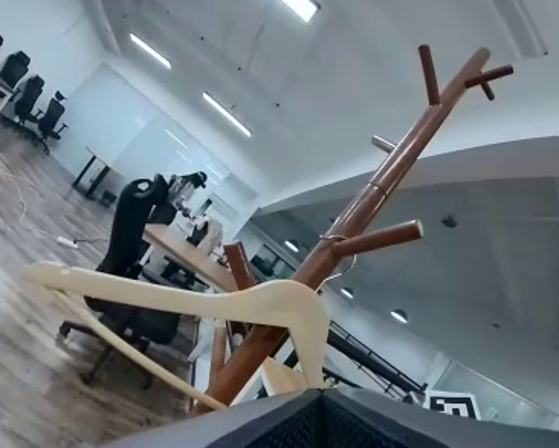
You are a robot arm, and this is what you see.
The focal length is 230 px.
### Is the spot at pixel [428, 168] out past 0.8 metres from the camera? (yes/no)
yes

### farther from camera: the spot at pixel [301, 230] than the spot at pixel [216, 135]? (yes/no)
yes

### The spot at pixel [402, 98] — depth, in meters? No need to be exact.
roughly 2.4 metres

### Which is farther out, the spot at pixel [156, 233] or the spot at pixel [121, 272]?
the spot at pixel [156, 233]

